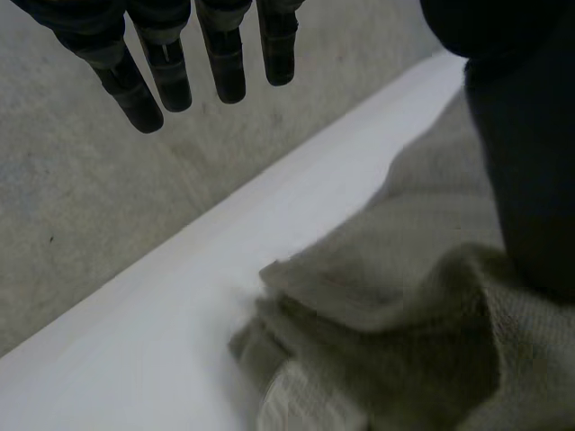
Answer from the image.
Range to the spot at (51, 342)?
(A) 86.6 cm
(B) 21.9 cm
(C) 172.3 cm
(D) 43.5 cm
D

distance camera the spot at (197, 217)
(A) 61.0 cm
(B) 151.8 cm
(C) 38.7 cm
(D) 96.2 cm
A

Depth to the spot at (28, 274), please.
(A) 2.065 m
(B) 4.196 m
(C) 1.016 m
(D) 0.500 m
D

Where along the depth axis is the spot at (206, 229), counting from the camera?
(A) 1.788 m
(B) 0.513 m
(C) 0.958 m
B

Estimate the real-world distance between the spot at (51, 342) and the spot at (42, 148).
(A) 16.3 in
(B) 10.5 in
B

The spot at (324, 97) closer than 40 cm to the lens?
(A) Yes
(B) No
B

